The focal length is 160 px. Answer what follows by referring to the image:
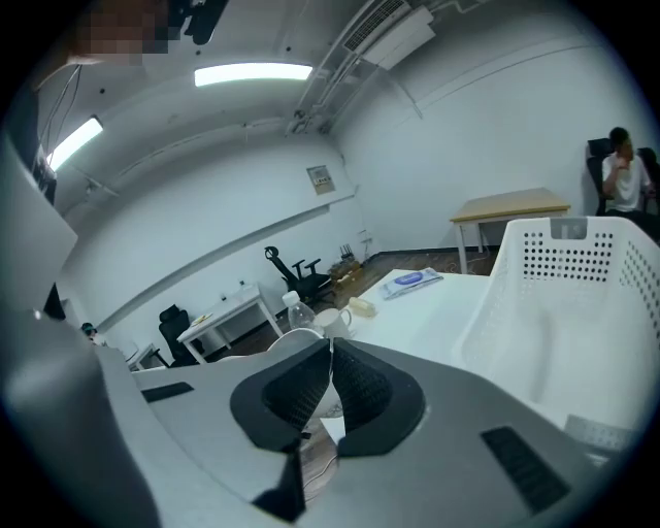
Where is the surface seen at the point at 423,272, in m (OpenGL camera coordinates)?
(0.362, -0.037, -0.562)

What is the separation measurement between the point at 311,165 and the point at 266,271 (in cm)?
214.0

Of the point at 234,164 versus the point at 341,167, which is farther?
the point at 341,167

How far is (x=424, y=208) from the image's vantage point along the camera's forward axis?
7.241 feet

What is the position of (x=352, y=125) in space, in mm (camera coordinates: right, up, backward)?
(391, 2574, -2333)

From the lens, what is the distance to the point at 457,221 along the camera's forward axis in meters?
1.132

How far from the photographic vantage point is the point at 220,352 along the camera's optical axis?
2.060 m

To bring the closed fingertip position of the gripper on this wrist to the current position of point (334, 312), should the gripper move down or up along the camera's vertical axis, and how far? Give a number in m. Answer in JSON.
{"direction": "down", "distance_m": 0.091}

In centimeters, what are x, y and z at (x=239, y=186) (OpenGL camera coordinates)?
(-146.1, 123.7, -214.0)

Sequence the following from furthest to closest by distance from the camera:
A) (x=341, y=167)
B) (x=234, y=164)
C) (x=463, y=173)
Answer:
(x=341, y=167) > (x=234, y=164) > (x=463, y=173)

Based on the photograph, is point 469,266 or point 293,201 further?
point 293,201

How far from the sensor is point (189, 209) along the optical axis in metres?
1.803

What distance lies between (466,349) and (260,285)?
262.6 centimetres

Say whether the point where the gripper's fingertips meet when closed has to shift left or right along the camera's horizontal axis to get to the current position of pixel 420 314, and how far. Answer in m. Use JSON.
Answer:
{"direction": "right", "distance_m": 0.265}

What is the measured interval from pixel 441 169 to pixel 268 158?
9.006 feet

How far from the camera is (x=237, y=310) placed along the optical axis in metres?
1.406

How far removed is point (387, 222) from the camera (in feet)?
9.555

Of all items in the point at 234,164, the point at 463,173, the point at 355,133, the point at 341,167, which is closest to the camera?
the point at 463,173

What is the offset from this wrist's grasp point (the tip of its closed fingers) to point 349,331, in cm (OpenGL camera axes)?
(6.1, -15.3, -34.1)

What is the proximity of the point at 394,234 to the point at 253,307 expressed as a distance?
9.470ft

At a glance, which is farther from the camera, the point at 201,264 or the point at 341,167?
the point at 341,167

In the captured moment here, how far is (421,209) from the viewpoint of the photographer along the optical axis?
7.402ft

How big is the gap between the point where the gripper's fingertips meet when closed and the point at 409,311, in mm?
423

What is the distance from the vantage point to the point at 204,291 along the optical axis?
2.015 m

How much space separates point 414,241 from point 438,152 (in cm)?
153.2

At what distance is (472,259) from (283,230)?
9.529 ft

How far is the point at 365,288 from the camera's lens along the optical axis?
7.698ft
